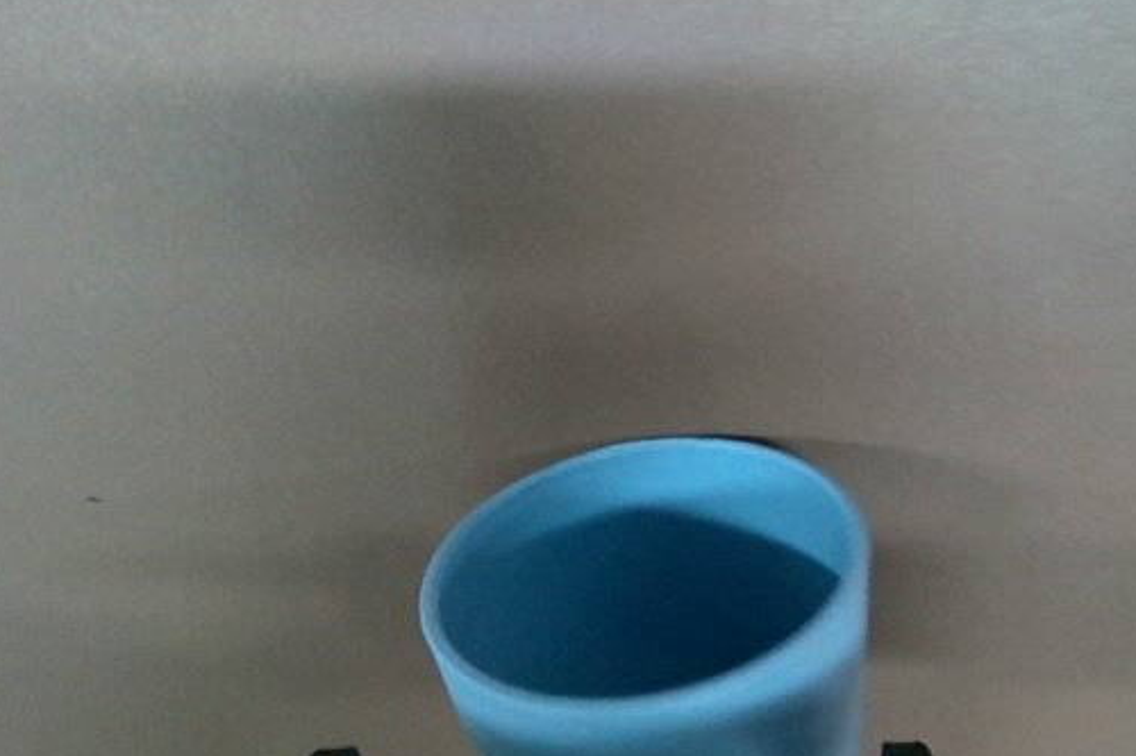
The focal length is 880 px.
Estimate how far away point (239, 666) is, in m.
0.224
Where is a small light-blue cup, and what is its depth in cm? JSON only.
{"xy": [644, 616], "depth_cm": 19.9}
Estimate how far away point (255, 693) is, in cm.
22.7
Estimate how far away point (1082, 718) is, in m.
0.202
